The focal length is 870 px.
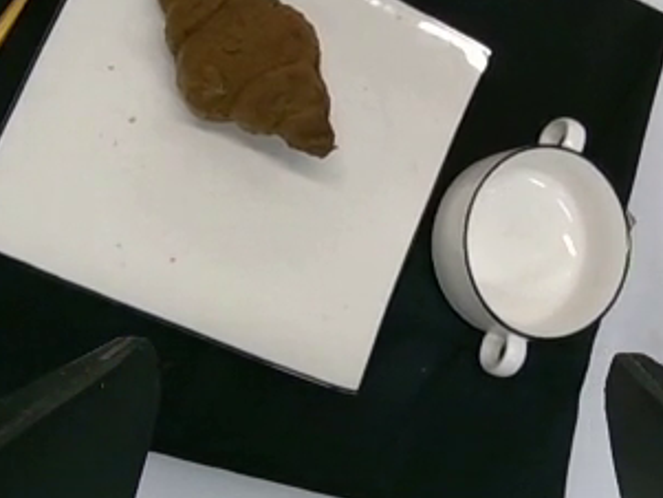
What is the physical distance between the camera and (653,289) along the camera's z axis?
55.0 centimetres

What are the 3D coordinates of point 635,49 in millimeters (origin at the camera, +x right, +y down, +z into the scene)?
(195, -128, 542)

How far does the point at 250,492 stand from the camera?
1.526 feet

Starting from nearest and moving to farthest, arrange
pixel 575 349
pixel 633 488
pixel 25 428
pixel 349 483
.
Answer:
1. pixel 25 428
2. pixel 633 488
3. pixel 349 483
4. pixel 575 349

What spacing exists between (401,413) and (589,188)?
0.541 feet

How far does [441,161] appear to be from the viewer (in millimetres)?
486

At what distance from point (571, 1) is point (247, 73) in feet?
0.763

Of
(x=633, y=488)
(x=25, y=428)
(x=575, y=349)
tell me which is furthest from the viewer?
(x=575, y=349)

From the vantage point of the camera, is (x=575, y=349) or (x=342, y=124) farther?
(x=575, y=349)

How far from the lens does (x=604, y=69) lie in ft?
1.751

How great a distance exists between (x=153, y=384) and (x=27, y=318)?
0.961ft

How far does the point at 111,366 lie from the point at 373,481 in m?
0.365

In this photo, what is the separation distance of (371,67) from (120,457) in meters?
0.372

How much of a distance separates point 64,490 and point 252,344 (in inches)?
13.28

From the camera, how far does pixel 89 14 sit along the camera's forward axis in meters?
0.434

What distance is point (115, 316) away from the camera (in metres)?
0.435

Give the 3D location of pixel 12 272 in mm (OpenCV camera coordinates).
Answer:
(-150, 11, 424)

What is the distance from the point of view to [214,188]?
0.453 metres

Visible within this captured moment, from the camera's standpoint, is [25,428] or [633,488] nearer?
[25,428]

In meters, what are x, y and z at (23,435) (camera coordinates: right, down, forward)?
(-0.035, 0.021, 0.101)

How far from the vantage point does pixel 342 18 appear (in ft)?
1.556

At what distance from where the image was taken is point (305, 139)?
1.354 feet

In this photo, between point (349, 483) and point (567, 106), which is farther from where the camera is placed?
point (567, 106)
